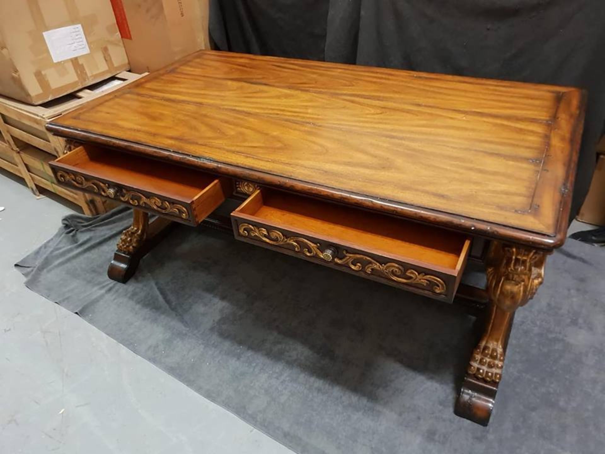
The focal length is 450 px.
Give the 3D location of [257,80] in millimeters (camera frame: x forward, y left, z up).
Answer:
(1282, 127, 414)

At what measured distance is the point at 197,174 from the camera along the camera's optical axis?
1.09 metres

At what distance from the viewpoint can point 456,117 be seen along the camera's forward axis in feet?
3.39

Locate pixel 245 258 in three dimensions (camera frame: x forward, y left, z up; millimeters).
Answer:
(1528, 191, -107)

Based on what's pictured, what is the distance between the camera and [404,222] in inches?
35.9

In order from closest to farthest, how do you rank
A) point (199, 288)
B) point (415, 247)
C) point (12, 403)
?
point (415, 247), point (12, 403), point (199, 288)

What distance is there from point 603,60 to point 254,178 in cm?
98

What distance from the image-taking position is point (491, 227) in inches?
28.9

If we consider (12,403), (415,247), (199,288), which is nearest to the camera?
(415,247)

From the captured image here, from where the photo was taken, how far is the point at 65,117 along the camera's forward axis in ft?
3.84

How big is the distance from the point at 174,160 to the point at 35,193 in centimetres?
123

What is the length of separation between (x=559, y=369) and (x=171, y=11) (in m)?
1.61

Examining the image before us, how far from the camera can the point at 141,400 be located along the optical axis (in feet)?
3.68

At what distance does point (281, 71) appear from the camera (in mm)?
1329

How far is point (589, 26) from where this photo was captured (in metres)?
1.15

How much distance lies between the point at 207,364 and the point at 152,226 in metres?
0.61

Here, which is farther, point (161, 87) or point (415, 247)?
point (161, 87)

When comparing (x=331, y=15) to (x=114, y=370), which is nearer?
(x=114, y=370)

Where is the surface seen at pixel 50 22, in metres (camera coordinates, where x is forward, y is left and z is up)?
(1.52, 0.84, 0.69)

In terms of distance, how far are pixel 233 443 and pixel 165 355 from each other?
0.32 meters

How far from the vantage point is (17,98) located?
1609 millimetres

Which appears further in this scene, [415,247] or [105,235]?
[105,235]

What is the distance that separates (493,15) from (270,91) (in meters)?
0.64
